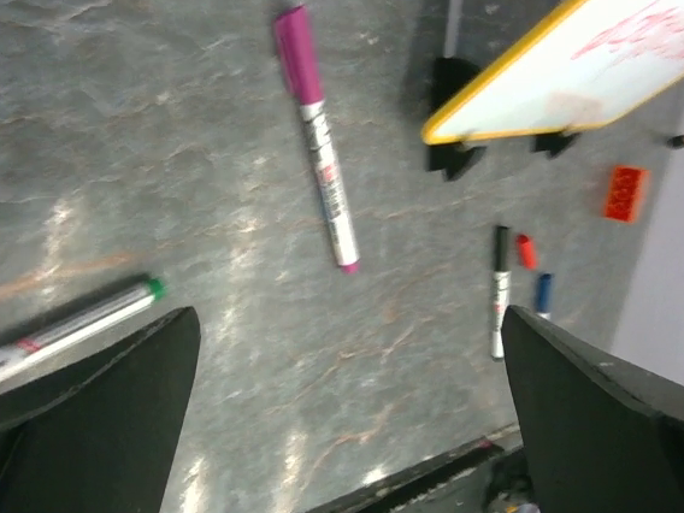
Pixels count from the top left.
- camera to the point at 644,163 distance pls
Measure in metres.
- ~0.69 metres.
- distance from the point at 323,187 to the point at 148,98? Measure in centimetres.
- ~10 centimetres.
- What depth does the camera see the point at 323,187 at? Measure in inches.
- ~11 inches.
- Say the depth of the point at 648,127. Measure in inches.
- ~26 inches.
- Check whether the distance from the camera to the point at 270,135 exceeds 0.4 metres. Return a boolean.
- False
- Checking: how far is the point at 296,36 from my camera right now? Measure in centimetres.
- ~23 centimetres.
